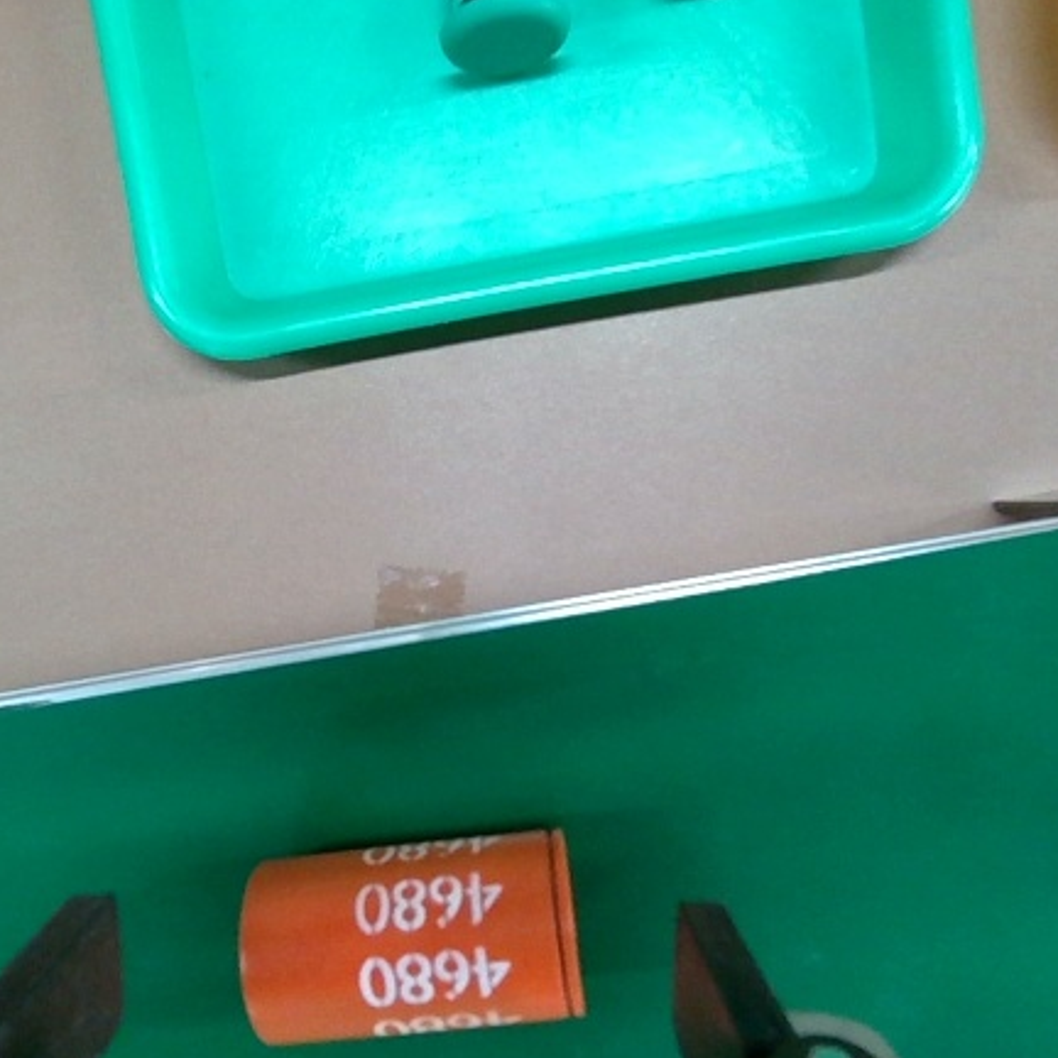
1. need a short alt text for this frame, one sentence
An orange cylinder printed with 4680 lies on a green surface near a green tray.
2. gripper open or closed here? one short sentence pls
The gripper is open.
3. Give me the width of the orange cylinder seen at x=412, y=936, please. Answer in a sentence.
The physical width of the orange cylinder seen at x=412, y=936 comes out to 1.7 inches.
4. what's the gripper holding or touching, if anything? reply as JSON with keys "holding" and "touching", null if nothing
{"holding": null, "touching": null}
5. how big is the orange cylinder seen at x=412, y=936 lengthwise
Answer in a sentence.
The longest side of the orange cylinder seen at x=412, y=936 is approximately 3.2 inches.
